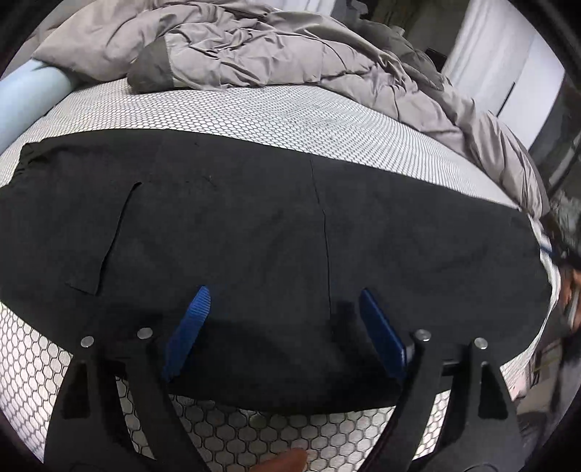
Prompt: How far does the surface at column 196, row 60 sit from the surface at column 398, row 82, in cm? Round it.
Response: 59 centimetres

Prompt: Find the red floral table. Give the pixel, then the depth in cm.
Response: can't see any red floral table

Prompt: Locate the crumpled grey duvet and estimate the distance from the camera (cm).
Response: column 272, row 47, 47 centimetres

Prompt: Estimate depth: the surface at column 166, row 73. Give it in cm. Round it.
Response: 36 centimetres

